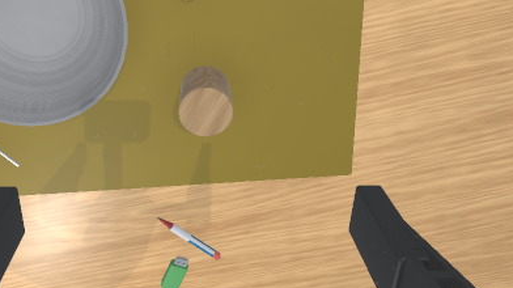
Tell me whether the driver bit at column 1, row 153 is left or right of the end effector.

left

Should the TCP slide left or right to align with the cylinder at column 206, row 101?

right

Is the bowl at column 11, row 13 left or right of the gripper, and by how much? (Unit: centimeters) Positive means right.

-15.6

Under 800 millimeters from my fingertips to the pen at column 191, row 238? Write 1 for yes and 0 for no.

1

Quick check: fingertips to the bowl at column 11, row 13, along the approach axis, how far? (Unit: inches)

10.7

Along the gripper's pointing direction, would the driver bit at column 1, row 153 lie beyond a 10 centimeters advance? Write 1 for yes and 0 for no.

1

